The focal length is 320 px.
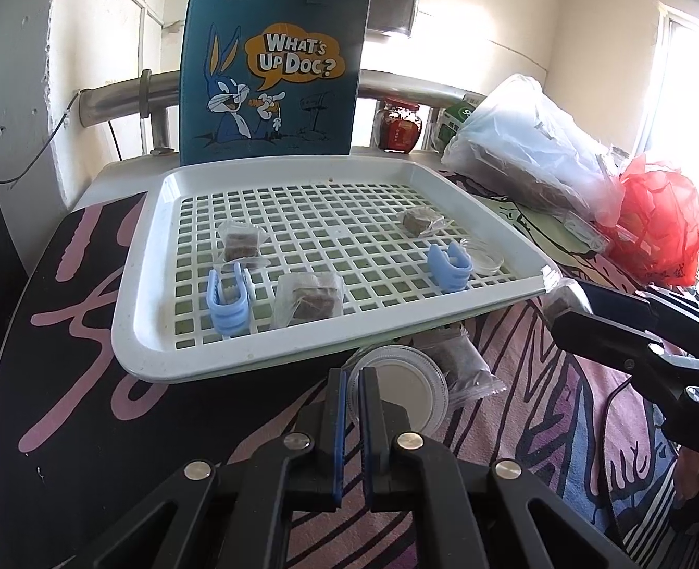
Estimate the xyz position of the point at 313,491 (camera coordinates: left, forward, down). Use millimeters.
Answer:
(9, 65, 50)

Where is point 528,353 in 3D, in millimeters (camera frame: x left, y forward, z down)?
(-128, 200, 49)

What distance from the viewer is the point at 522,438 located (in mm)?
147

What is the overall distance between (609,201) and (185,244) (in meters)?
0.539

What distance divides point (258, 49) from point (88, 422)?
44.7cm

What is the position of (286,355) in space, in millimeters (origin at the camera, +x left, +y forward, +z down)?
(27, 132, 30)

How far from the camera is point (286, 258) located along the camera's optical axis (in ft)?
0.742

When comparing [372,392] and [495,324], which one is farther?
[495,324]

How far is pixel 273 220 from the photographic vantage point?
0.878 feet

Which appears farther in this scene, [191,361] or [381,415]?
[191,361]

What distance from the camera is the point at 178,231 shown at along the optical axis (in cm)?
23.7

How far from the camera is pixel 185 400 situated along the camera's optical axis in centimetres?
14.1

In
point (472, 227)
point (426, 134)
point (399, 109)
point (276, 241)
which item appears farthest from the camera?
point (426, 134)

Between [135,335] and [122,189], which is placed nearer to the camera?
[135,335]

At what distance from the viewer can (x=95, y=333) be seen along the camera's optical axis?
156 millimetres

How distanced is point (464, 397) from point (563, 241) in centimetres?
33.3

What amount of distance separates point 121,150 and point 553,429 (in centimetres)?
80.7

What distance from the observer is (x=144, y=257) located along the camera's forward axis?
0.548 feet

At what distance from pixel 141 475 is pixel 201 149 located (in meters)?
0.401

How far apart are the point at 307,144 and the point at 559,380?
43.1 centimetres

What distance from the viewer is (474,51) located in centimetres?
151.4

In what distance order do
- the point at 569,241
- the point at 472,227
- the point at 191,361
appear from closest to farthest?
the point at 191,361 < the point at 472,227 < the point at 569,241

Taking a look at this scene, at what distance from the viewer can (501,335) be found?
212mm
